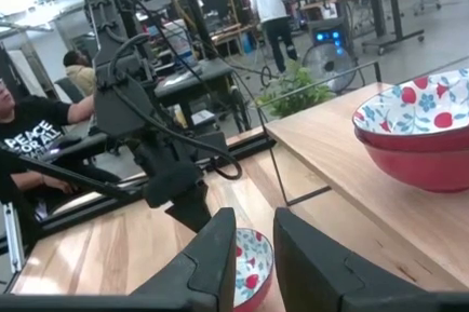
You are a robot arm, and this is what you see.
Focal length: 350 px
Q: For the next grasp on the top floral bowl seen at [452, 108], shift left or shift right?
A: Right for the top floral bowl seen at [452, 108].
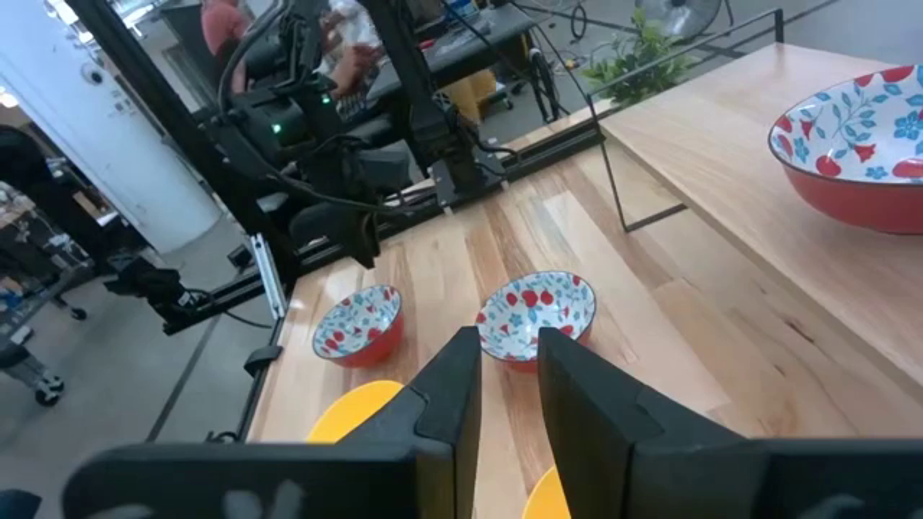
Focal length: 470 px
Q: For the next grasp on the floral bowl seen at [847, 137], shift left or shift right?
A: Right for the floral bowl seen at [847, 137].
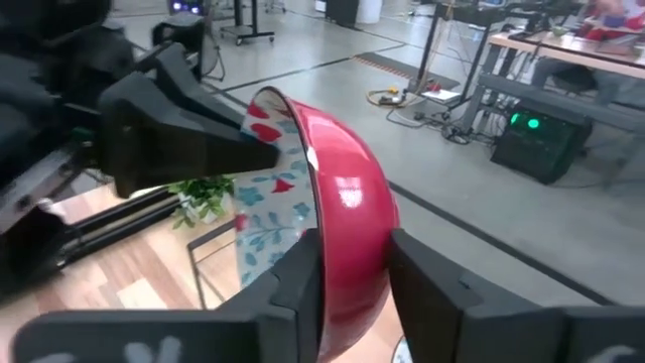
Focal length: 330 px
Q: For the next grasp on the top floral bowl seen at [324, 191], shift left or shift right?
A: Left for the top floral bowl seen at [324, 191].
